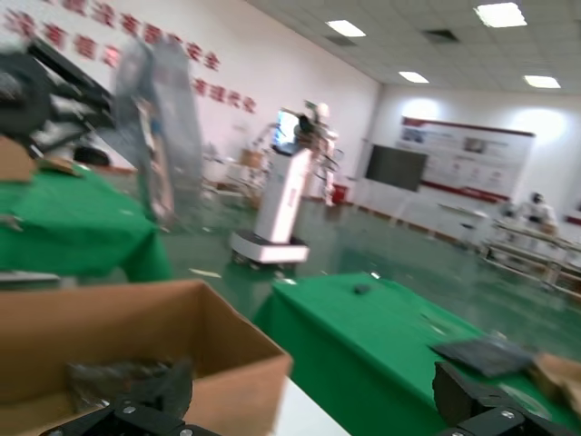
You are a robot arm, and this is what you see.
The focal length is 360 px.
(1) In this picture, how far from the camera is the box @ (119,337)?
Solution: 54 cm
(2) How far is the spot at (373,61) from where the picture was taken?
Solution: 810 cm
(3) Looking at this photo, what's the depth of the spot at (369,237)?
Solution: 625 cm
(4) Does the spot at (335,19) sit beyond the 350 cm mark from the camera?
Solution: yes
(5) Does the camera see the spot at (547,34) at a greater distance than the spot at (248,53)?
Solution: no
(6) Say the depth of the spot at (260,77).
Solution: 737 cm
